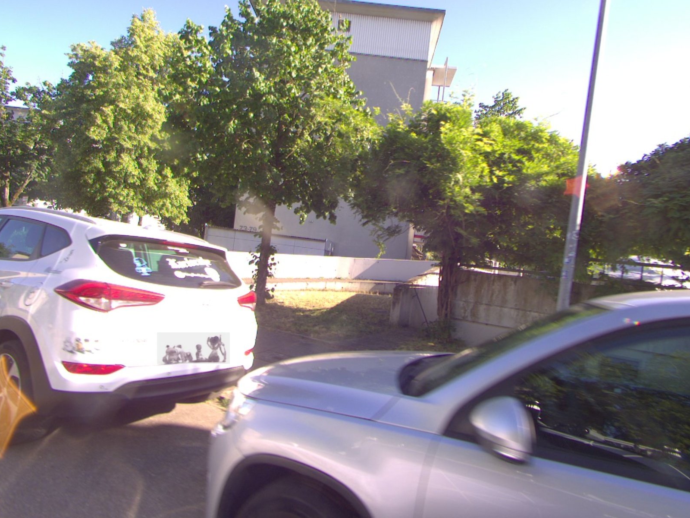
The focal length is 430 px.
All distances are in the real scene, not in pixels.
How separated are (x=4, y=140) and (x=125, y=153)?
1194 cm

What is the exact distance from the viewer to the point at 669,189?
6.16 meters

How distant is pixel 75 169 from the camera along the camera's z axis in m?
17.3

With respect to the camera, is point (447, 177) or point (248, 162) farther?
point (248, 162)

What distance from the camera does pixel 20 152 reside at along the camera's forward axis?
86.4 ft

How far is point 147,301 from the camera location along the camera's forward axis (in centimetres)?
301

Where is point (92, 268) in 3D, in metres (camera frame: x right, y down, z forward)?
(-1.73, 0.07, 2.96)

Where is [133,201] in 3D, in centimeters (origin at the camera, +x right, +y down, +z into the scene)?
(-897, -234, 1841)

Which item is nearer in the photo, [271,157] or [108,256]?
[108,256]

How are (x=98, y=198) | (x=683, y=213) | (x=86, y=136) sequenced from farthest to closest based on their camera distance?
(x=98, y=198) → (x=86, y=136) → (x=683, y=213)

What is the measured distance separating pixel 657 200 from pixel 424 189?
3.65 meters

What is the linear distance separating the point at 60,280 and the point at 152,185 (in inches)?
665

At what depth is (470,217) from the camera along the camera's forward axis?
23.7ft

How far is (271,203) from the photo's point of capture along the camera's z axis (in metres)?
10.1

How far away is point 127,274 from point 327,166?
695cm

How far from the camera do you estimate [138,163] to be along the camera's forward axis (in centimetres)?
1980

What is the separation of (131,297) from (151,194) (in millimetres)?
19693

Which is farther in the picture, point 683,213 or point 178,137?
point 178,137

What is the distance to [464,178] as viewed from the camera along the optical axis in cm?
669

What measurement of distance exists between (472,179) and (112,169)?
14681 millimetres

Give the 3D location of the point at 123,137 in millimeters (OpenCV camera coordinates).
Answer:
(-8264, -4340, 16255)

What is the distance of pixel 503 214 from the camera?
882 centimetres

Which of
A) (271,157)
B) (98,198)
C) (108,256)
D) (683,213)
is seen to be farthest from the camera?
(98,198)
